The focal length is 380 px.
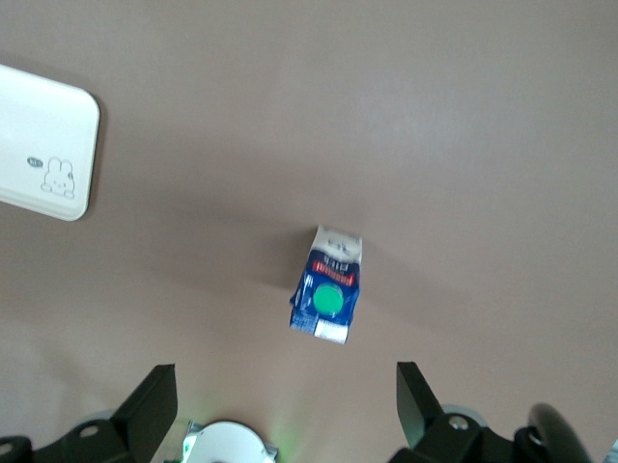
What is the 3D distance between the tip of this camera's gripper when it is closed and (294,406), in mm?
619

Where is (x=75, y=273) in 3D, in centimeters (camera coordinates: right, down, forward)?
(-43.1, 7.4, 67.9)

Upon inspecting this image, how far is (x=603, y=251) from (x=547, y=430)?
468mm

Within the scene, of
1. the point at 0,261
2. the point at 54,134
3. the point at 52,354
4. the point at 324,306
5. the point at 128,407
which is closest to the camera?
the point at 128,407

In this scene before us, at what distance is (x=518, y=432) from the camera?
10.1 centimetres

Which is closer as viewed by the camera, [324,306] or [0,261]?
[324,306]

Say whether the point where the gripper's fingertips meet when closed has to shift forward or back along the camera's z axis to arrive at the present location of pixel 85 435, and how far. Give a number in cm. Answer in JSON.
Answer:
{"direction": "back", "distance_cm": 6.3}

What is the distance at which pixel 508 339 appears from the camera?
2.125 feet

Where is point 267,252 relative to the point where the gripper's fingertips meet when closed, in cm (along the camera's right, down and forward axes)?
(-6.3, -2.7, 47.7)

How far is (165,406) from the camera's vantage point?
138 millimetres

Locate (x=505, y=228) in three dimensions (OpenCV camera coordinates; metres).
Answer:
(0.313, -0.008, 0.598)

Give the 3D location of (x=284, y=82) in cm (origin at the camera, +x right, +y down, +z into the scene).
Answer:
(-4.1, -23.0, 56.8)

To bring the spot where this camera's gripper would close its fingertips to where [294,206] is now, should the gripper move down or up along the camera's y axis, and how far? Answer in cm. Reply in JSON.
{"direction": "up", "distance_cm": 10.3}

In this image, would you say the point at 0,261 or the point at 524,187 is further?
the point at 0,261

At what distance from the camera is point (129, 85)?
0.586 metres

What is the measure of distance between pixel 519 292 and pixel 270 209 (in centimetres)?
43.9

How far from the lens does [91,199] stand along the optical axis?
0.638 m

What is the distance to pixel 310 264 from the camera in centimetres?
48.5

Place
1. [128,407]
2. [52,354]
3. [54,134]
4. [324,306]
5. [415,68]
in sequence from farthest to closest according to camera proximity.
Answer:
[52,354]
[54,134]
[415,68]
[324,306]
[128,407]

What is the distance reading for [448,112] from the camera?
560 millimetres

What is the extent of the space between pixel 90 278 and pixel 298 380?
0.429 metres

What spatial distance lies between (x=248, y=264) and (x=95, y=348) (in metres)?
0.361

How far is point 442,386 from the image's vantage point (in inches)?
26.83

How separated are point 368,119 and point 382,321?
34.4cm

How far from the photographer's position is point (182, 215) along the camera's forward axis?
63.5cm

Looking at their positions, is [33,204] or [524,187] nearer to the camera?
[524,187]

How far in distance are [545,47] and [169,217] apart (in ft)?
2.076
